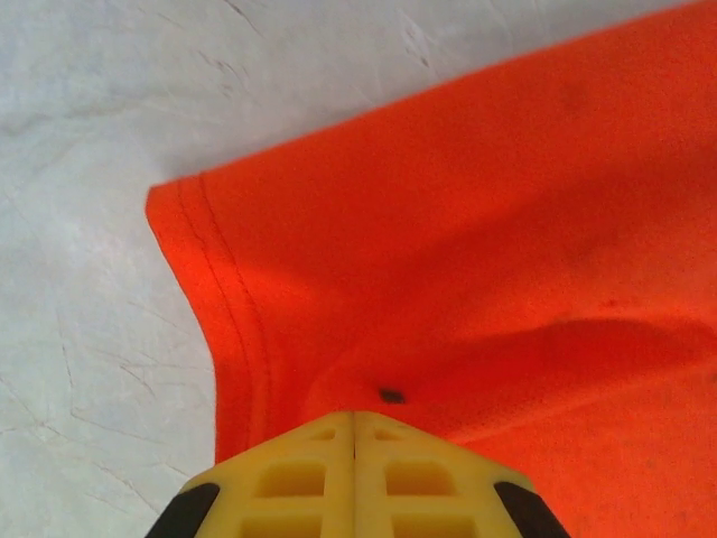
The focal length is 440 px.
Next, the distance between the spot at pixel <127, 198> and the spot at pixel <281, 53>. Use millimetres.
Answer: Approx. 64 millimetres.
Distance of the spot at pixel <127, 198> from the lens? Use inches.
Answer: Approx. 5.3 inches.
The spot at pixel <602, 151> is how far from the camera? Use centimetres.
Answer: Approx. 10.7 centimetres.
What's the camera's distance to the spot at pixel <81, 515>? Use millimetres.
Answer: Approx. 170 millimetres.
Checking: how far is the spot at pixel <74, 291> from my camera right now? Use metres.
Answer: Approx. 0.145 metres.
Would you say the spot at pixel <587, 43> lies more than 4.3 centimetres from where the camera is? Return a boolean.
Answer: True
